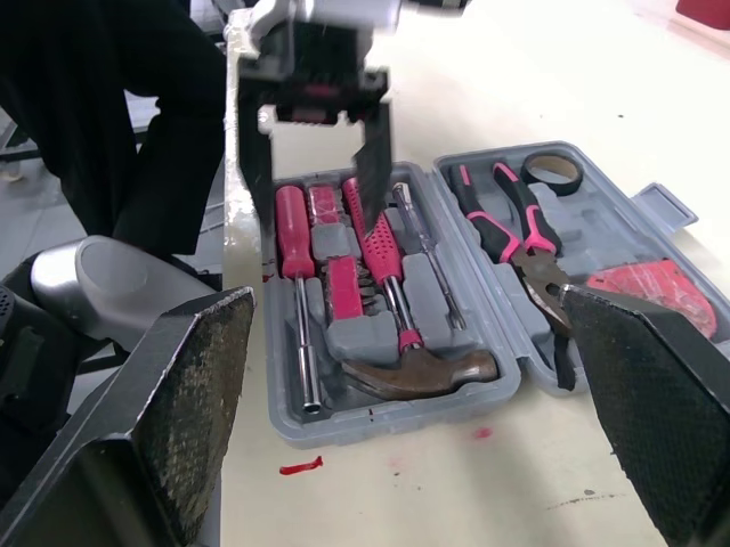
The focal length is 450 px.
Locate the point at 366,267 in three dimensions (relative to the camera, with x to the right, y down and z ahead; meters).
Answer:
(0.000, -0.004, 0.276)

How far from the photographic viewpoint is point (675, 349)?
6.6 centimetres

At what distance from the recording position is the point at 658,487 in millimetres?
69

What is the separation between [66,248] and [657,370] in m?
0.42

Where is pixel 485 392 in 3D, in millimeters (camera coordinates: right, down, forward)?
(57, 57, 211)

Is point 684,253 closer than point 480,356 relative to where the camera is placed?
No

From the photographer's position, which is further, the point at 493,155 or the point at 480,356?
the point at 493,155

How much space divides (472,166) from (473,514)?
0.773ft

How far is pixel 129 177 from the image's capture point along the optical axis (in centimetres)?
83.1

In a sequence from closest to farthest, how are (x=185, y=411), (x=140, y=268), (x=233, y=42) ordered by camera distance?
(x=185, y=411), (x=140, y=268), (x=233, y=42)

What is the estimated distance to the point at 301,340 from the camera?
0.24 metres

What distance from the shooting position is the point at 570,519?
0.19m

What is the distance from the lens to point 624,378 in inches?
3.04

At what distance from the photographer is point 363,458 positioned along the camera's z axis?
20.8cm

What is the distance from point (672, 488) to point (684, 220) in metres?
0.26

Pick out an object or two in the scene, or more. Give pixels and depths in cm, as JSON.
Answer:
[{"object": "black tape roll", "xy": [553, 171], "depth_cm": 33.1}, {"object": "pink-handled pliers", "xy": [541, 271], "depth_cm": 26.0}, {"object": "hammer", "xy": [423, 370], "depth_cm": 21.9}, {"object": "red tape measure", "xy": [645, 285], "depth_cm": 24.5}]

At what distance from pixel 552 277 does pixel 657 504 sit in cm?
20.0

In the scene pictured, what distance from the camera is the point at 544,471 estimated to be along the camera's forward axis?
0.20 meters
